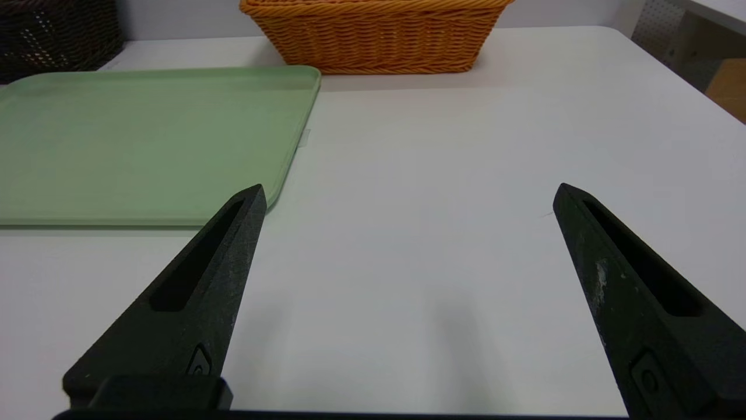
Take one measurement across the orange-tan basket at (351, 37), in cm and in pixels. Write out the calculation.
Physical span ~ 23.9 cm
Edges: (267, 37), (486, 37)
Apparent span = 486 - 267 = 219 px
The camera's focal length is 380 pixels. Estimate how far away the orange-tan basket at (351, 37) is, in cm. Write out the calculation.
Depth = focal length * physical span / apparent span = 380 * 23.9 / 219 = 41.5 cm
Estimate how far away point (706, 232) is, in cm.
24.6
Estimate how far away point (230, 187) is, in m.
0.300
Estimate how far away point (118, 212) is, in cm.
28.4
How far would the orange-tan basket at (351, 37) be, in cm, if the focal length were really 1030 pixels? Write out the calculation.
Depth = focal length * physical span / apparent span = 1030 * 23.9 / 219 = 112.4 cm
